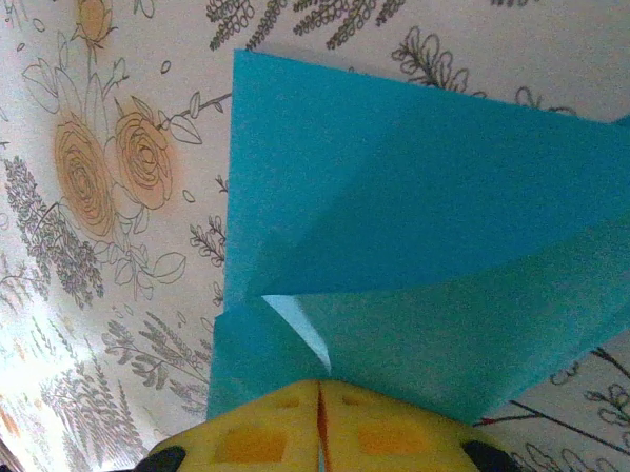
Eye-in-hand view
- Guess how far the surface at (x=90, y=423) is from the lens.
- I'd estimate 22.3 centimetres.
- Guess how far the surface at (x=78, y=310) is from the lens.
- I'd estimate 18.0 centimetres.
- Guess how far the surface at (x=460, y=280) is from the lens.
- I'd estimate 6.2 centimetres.
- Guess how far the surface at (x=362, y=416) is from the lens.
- I'd estimate 7.1 centimetres.
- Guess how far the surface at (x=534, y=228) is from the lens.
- I'd estimate 5.3 centimetres.
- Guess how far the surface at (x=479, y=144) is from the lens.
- I'd estimate 5.5 centimetres.
